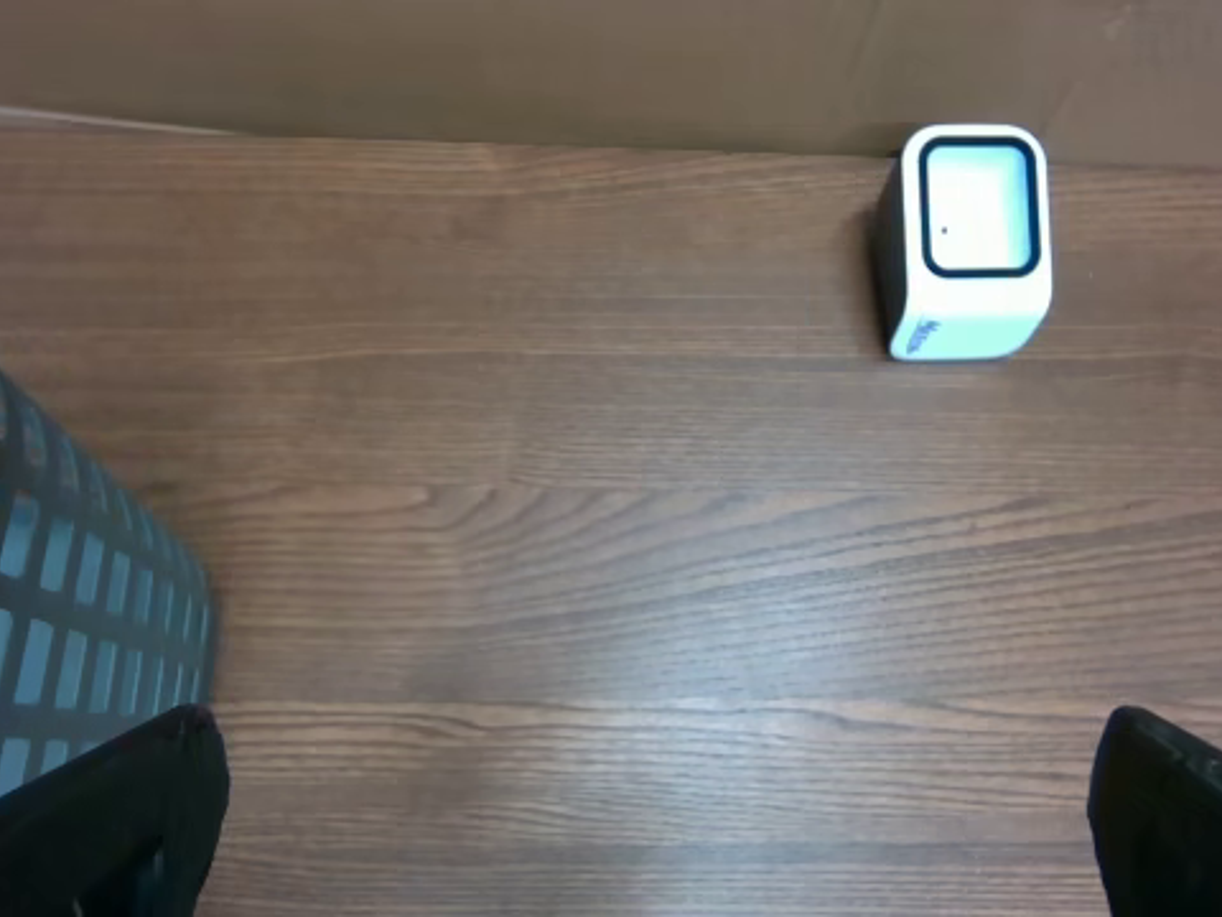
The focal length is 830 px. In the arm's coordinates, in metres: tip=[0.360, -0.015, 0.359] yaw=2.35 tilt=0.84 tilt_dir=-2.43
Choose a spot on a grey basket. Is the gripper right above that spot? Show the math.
Grey basket: at (21, 620)
Where the gripper would land: (590, 781)
Offset right in the image: about -0.184 m
Offset up in the image: about 0.043 m
Image right, in the arm's axes = (cos(yaw), sin(yaw)) = (cos(2.35), sin(2.35)) = (-0.703, 0.711)
Image up, in the arm's axes = (-sin(yaw), cos(yaw)) = (-0.711, -0.703)
Move = offset right * image right + offset up * image up = -0.184 * (-0.703, 0.711) + 0.043 * (-0.711, -0.703) = (0.099, -0.161) m
Target = tip + move = (0.360, -0.015) + (0.099, -0.161) = (0.459, -0.176) m
Distance to move = sqrt(0.099^2 + (-0.161)^2) = 0.189 m
Lined up (within 0.02 m)? 0.189 >= 0.02, so no
